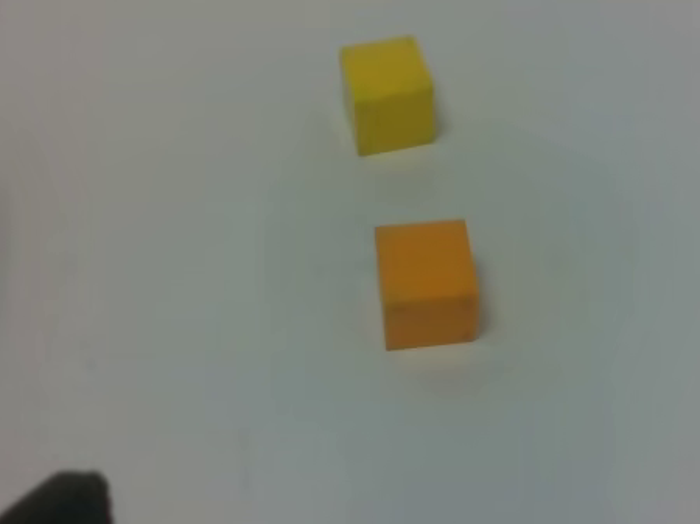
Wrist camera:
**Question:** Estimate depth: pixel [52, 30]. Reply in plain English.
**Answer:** Pixel [52, 30] has a depth from the camera of 56.1cm.

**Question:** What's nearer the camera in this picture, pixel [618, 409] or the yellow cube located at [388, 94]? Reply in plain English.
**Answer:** Comparing pixel [618, 409] and the yellow cube located at [388, 94], the smaller distance from the camera belongs to pixel [618, 409].

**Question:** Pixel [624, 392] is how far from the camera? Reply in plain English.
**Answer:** The estimated depth of pixel [624, 392] from the camera is 39.5cm.

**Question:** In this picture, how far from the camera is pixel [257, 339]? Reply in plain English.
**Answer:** The camera sees pixel [257, 339] at a depth of 42.1cm.

